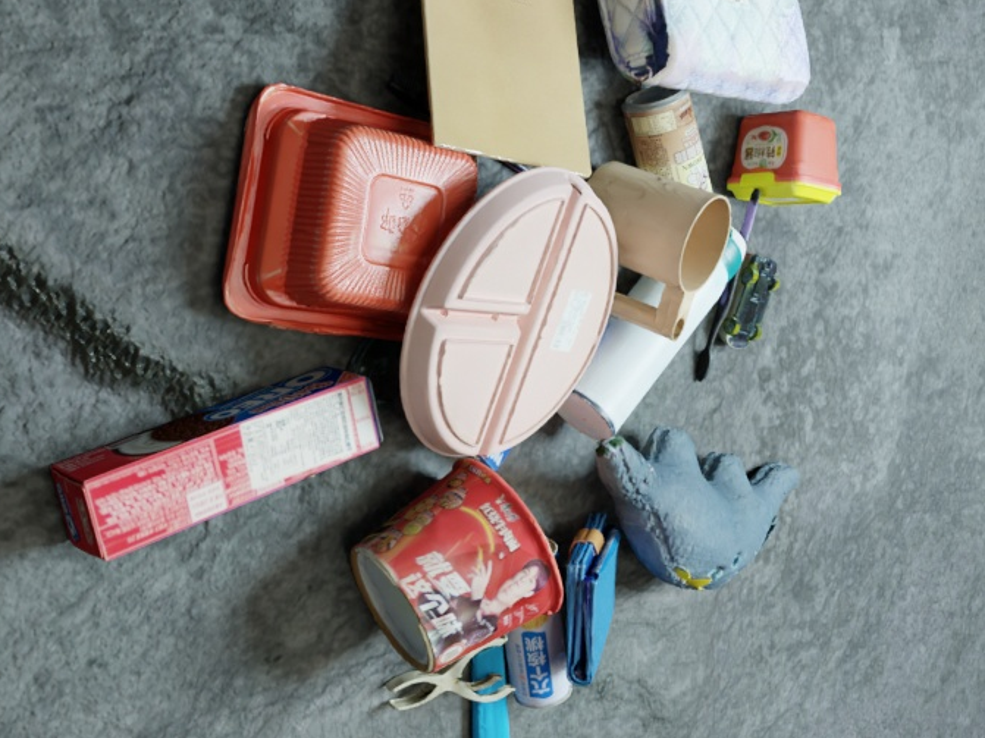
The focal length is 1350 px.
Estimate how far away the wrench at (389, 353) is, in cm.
104.6
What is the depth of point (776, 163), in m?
1.197
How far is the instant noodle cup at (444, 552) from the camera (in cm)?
99.9
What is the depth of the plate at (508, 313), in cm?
99.2
